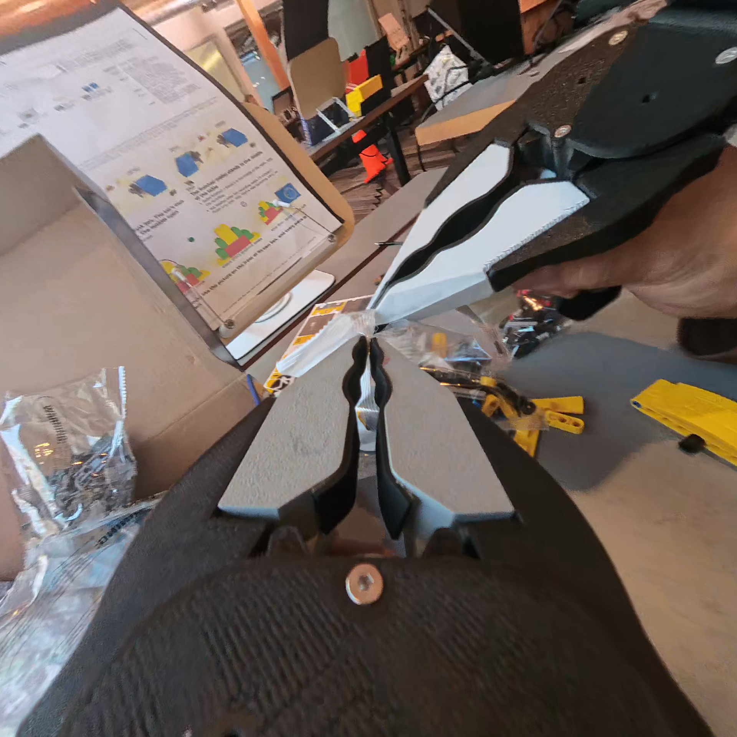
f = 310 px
<question>Please tell me the depth of pixel 177,228 as seen from the camera. (Unit: centimeters)</question>
<answer>38.7</answer>
<question>From the camera, how far is pixel 382,275 in centimeters?</question>
<answer>46.1</answer>
<question>Say the depth of pixel 88,604. (Unit: centimeters)</question>
<answer>26.3</answer>
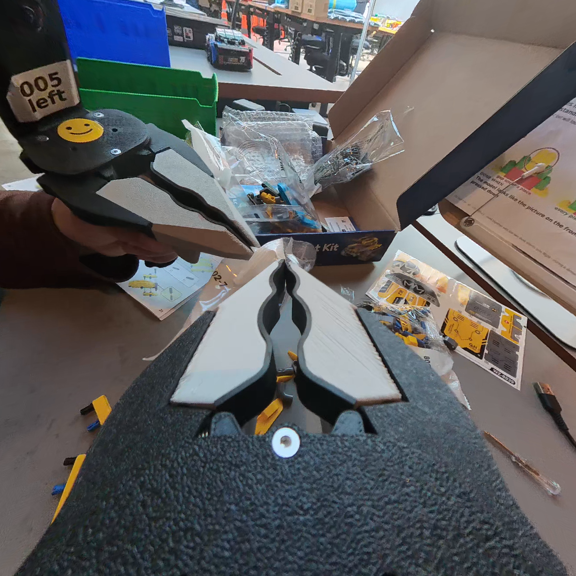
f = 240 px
<question>Please tell me the depth of pixel 558,226 as seen from the camera. (Unit: centimeters)</question>
<answer>28.0</answer>
<question>From the camera, how far is pixel 270,255 in centimeters?</question>
<answer>15.4</answer>
<question>Say the depth of pixel 71,462. (Unit: centimeters)</question>
<answer>17.7</answer>
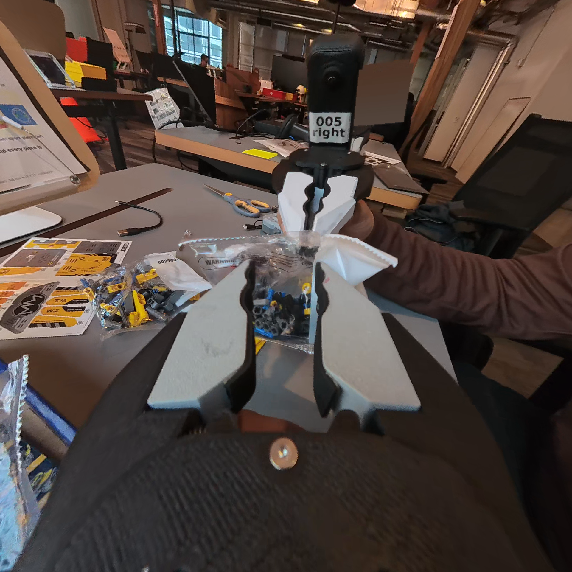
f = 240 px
<question>Please tell me the depth of pixel 562,225 as seen from the camera. (Unit: centimeters)</question>
<answer>392.9</answer>
<question>From the camera, how far is pixel 506,382 in centimeters?</question>
<answer>115.9</answer>
<question>Say the depth of pixel 96,83. (Unit: centimeters)</question>
<answer>148.8</answer>
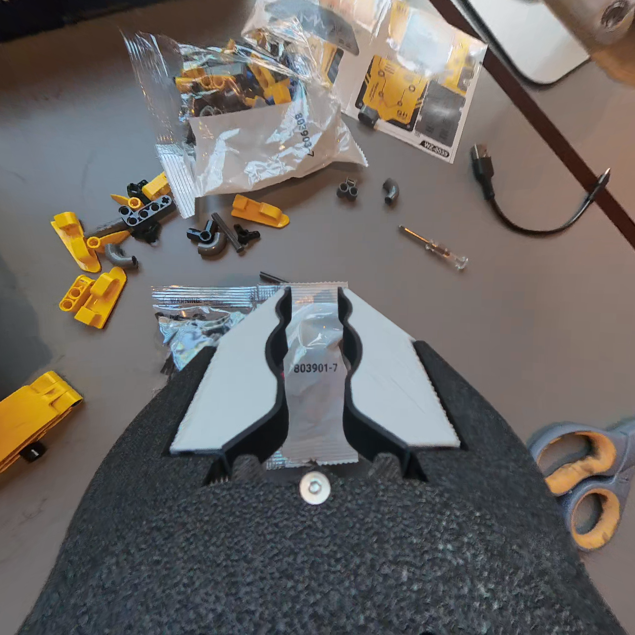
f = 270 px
<question>Please tell me the depth of pixel 3,153 as seen from the camera. (Unit: centimeters)</question>
<answer>16.8</answer>
<question>From the camera, how far is pixel 531,348 in centimeters?</question>
<answer>21.4</answer>
<question>Say the depth of pixel 296,543. (Unit: centimeters)</question>
<answer>4.4</answer>
